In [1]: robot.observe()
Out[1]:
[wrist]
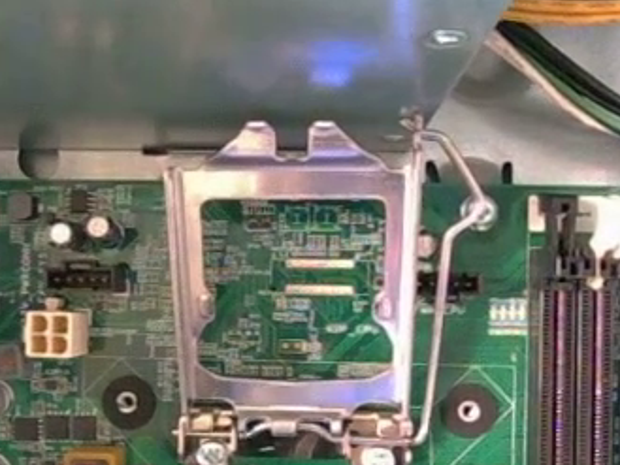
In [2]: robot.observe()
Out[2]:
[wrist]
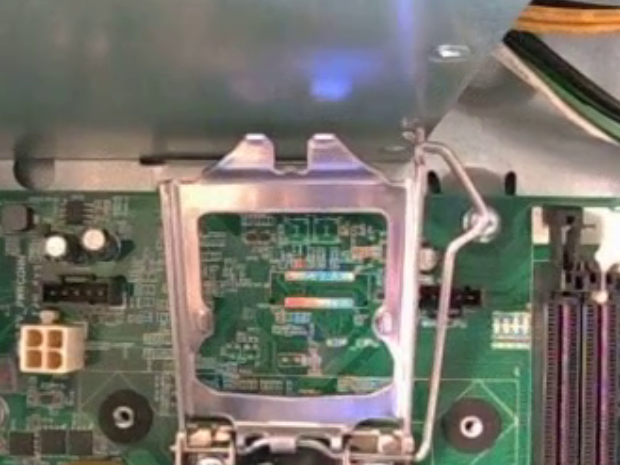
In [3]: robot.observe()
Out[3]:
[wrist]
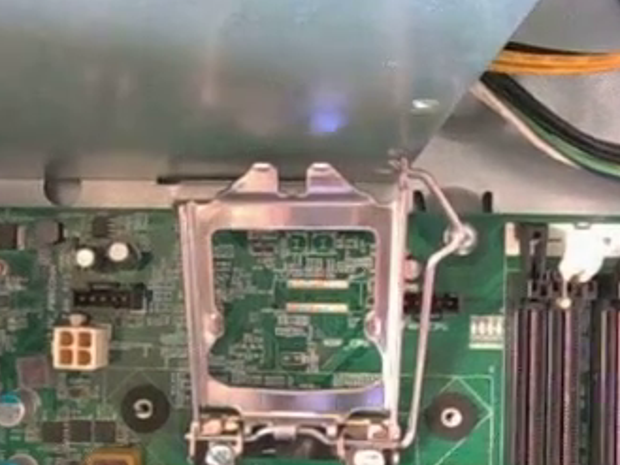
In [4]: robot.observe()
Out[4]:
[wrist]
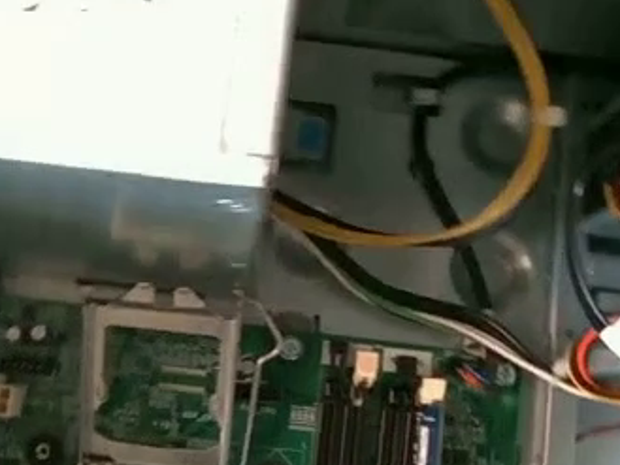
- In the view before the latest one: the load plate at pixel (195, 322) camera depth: 0.164m.
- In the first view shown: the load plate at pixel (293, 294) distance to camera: 0.165m.
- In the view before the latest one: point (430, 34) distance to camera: 0.087m.
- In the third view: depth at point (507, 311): 0.182m.
